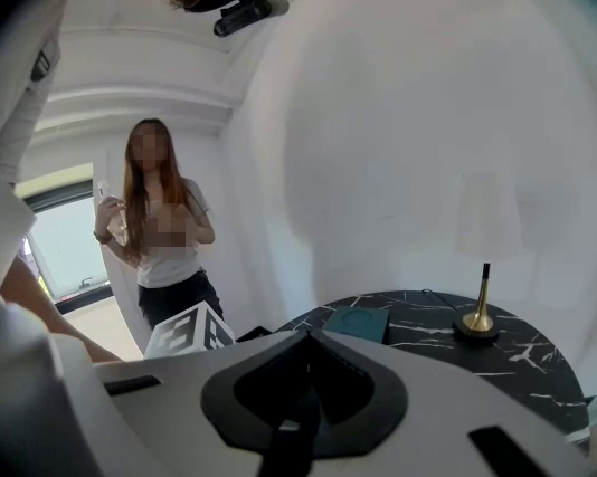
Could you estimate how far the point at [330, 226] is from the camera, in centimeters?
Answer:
It's 76.8 cm away.
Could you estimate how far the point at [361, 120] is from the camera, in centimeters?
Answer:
It's 55.0 cm away.
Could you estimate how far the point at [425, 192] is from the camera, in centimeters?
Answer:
It's 46.3 cm away.
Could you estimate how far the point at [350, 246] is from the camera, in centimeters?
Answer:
It's 71.7 cm away.
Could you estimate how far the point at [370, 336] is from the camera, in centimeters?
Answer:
It's 30.6 cm away.
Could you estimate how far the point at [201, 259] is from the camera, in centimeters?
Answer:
It's 134.1 cm away.
